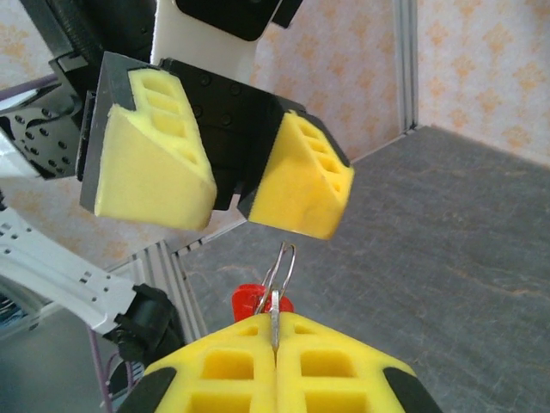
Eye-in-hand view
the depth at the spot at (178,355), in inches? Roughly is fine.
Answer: 3 in
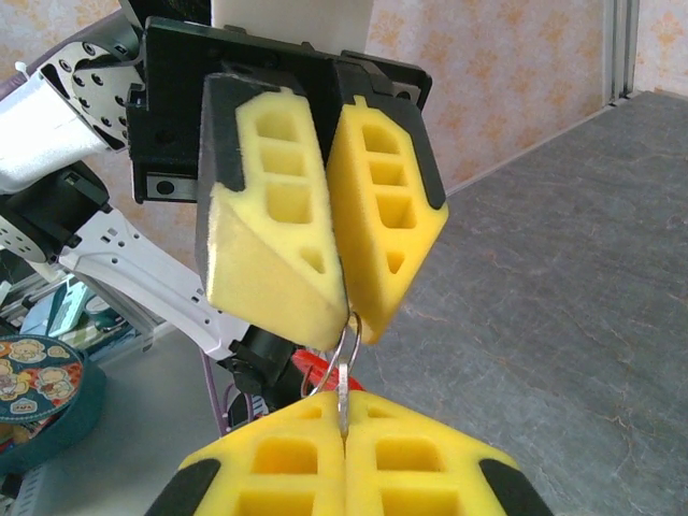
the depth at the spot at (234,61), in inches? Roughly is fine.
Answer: 5 in
